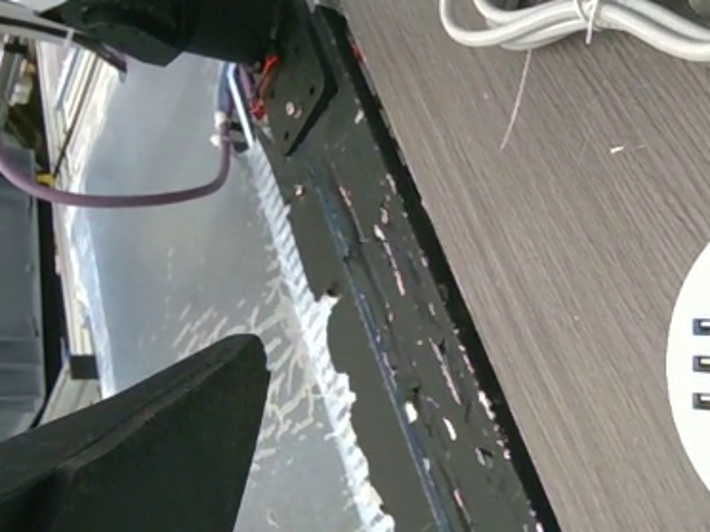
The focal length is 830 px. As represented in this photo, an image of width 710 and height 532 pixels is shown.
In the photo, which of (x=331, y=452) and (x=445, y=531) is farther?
(x=331, y=452)

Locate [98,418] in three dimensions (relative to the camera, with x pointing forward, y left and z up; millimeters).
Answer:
(110, 31, -19)

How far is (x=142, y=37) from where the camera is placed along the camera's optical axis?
52.1 cm

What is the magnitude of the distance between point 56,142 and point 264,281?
69.1 centimetres

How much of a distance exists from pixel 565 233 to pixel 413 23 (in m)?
0.17

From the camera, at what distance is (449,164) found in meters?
0.42

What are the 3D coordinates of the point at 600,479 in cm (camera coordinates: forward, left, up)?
(32.1, -9.8, -8.6)

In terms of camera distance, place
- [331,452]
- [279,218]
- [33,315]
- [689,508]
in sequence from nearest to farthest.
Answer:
1. [689,508]
2. [331,452]
3. [279,218]
4. [33,315]

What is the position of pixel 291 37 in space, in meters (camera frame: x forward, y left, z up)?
(0.559, 0.039, 0.151)

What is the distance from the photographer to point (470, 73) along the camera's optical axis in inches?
16.10

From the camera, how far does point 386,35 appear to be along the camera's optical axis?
0.48 m

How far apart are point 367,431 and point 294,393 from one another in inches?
3.47

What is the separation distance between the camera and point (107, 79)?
0.97 m

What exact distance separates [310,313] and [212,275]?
0.16 meters

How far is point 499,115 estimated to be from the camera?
1.276 feet

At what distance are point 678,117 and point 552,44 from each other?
0.08 meters

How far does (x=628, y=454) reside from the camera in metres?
0.31

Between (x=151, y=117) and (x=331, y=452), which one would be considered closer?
(x=331, y=452)

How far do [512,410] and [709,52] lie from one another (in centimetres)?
18.5

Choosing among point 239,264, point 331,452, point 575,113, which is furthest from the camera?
point 239,264

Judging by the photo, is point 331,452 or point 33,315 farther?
point 33,315

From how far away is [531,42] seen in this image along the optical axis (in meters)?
0.34

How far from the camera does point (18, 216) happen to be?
124.2 centimetres
